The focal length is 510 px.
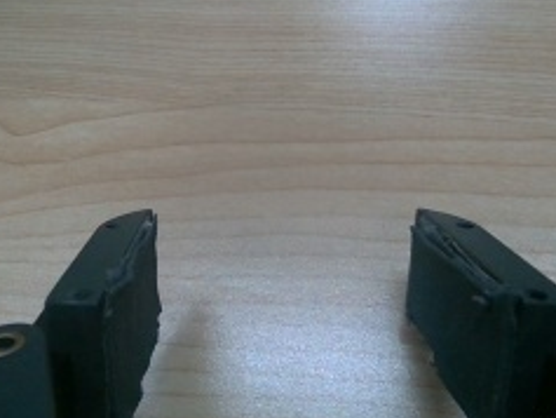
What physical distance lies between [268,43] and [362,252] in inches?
3.07

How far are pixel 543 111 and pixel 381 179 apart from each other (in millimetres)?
49

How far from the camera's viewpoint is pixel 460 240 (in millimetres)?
84

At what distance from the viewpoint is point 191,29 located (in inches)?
6.73

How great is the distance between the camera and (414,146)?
0.462 feet

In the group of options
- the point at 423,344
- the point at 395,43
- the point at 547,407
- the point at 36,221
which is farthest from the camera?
the point at 395,43

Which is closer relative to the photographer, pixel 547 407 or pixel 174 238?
pixel 547 407

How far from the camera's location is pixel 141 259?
8.2 cm

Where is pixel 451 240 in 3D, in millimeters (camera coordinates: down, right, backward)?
(5, 28, -85)

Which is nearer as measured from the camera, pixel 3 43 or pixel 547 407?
pixel 547 407

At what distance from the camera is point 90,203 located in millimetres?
139

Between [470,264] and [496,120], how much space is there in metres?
0.078

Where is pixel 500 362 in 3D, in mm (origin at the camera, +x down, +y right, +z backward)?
(21, 30, -70)

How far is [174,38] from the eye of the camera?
0.169 meters

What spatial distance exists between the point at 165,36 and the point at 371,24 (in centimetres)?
6.8

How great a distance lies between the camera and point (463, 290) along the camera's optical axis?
0.255 feet

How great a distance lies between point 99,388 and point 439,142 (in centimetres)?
10.8

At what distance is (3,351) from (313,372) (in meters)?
0.068

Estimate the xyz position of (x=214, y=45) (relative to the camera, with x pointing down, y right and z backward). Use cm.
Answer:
(-5.3, -2.1, -16.6)

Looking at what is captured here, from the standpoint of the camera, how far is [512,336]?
0.069 metres

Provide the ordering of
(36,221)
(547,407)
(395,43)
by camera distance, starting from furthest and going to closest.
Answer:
(395,43), (36,221), (547,407)

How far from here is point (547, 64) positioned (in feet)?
0.498

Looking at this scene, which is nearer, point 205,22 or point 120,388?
point 120,388
